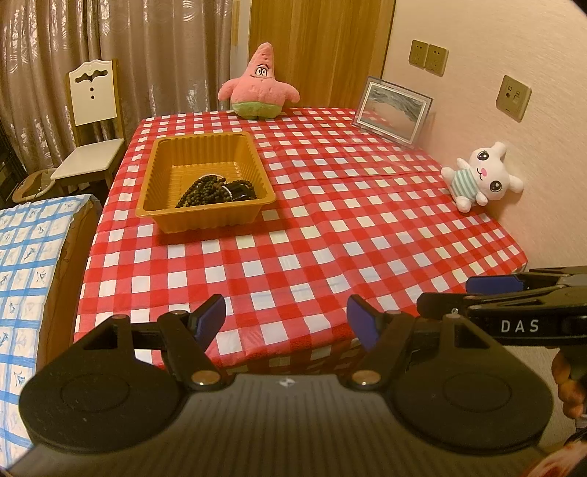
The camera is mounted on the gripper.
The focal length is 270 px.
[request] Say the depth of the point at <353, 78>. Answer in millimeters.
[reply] 855 mm.
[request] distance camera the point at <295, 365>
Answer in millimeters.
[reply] 327 mm.
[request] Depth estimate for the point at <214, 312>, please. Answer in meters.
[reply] 0.121 m.
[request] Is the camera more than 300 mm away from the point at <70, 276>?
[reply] Yep.
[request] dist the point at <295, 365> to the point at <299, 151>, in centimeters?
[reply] 49.2 cm.
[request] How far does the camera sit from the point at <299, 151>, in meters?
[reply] 0.649 m.
